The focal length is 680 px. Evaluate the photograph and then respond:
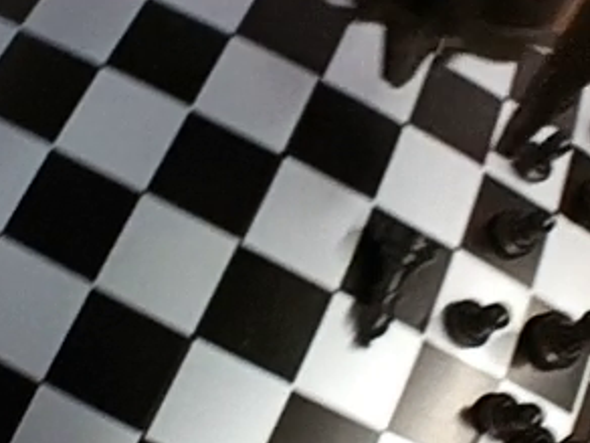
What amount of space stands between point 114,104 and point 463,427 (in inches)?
5.85

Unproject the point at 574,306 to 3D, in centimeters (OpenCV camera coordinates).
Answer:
(9.9, 2.8, 22.5)

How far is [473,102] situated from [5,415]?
185 millimetres

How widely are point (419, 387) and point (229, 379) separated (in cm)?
5.9

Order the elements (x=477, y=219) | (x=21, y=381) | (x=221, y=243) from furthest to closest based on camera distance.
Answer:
1. (x=477, y=219)
2. (x=221, y=243)
3. (x=21, y=381)

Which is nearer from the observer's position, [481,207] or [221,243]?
[221,243]

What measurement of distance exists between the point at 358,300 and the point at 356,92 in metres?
0.070

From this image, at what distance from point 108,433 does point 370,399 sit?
0.078 meters

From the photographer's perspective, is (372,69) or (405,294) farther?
(372,69)

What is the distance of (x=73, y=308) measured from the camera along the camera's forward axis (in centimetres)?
18.5

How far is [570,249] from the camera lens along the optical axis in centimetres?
23.1

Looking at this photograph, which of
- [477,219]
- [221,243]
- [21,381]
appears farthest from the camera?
[477,219]

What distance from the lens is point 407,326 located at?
0.208m

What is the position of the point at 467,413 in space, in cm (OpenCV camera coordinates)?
(5.6, 5.9, 20.5)

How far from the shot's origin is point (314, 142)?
217mm

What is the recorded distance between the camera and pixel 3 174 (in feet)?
0.623

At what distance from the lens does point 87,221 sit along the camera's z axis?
0.631ft

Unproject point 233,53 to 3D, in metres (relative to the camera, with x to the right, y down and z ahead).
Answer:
(-0.019, -0.055, 0.219)

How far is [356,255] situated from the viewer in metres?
0.210

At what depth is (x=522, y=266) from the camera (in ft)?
0.734

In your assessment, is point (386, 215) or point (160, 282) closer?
point (160, 282)

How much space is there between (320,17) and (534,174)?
9.2 centimetres

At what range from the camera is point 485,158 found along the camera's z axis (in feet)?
0.759
